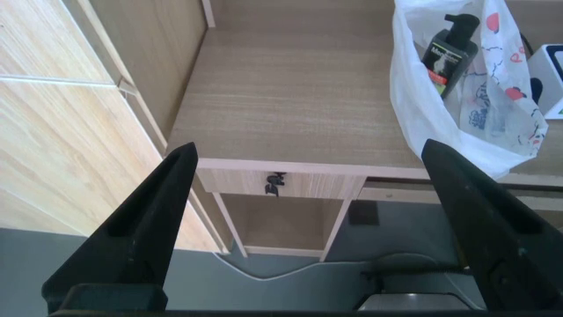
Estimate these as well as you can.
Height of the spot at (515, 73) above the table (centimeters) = 5.5
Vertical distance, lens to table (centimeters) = 36.1
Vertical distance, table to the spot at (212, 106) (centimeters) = 0.0
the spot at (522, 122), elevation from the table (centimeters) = 4.3
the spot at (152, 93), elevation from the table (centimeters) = 5.2
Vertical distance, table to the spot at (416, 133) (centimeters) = 4.6
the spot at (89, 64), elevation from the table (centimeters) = 13.5
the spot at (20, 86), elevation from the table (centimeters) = 9.0
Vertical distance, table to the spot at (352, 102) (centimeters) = 0.0
